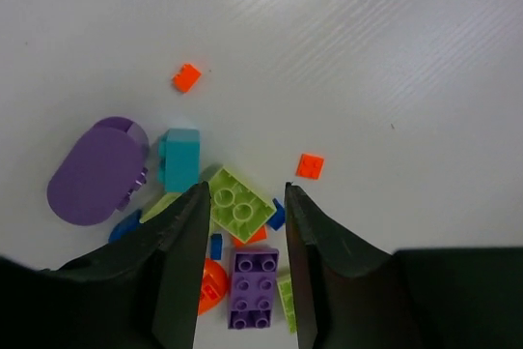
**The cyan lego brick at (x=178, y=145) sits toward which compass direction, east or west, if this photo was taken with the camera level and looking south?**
East

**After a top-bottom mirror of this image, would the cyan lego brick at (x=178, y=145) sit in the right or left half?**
Left

